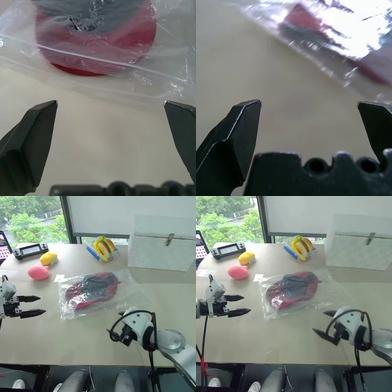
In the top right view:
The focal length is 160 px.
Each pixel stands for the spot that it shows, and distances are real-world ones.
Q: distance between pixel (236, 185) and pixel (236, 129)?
2.5 cm
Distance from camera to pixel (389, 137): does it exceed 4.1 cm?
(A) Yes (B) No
A
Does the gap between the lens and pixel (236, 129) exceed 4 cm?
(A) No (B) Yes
B
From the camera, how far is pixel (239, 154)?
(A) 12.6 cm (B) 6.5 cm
B
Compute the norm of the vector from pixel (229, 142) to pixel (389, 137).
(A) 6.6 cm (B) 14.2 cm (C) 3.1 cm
A
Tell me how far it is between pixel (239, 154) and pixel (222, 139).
1.1 cm
